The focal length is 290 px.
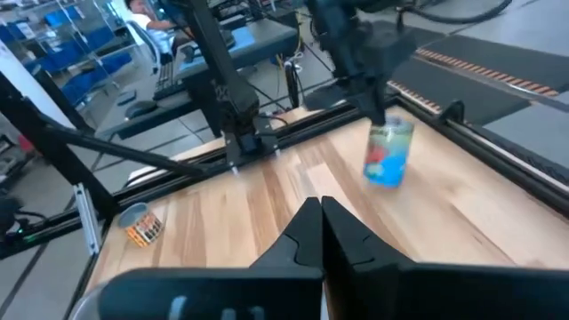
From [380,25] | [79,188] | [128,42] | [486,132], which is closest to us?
[380,25]

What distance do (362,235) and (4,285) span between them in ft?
9.77

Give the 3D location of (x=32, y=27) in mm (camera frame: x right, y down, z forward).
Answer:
(-3445, -1831, 3872)

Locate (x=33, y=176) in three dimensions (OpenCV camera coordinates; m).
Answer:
(-2.979, 0.162, 3.351)

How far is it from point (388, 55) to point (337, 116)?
0.37 metres

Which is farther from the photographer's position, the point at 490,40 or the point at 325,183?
the point at 490,40

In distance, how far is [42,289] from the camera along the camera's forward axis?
1.89 m

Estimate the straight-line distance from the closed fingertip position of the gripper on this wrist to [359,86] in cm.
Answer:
32.2

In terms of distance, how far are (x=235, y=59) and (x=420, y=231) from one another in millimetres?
818

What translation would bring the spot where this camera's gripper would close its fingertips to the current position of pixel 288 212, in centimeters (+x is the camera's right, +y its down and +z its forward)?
(-0.9, 7.1, 41.3)

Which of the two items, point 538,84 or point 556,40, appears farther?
point 556,40

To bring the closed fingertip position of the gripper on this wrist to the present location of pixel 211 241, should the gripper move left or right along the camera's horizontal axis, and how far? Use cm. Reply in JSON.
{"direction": "left", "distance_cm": 14.8}

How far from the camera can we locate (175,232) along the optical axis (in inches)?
22.37

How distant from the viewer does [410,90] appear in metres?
2.52

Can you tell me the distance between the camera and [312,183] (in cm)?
56.3

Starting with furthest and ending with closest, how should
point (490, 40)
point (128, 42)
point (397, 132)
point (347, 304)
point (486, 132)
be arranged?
1. point (128, 42)
2. point (490, 40)
3. point (486, 132)
4. point (397, 132)
5. point (347, 304)

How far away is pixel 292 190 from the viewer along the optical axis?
1.852 feet

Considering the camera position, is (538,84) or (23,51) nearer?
(538,84)

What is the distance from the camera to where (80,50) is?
4.34 metres

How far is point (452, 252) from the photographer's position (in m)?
0.37

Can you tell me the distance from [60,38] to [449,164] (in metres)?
5.38

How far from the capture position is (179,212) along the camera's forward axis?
615mm

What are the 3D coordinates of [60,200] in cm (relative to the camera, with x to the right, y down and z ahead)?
(-210.4, 35.1, 265.5)

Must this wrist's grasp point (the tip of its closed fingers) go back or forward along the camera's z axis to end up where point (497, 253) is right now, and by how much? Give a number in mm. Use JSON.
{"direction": "forward", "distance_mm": 246}

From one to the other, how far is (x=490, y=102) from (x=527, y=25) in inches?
60.37

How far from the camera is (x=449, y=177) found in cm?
47.4

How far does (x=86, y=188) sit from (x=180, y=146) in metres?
2.39
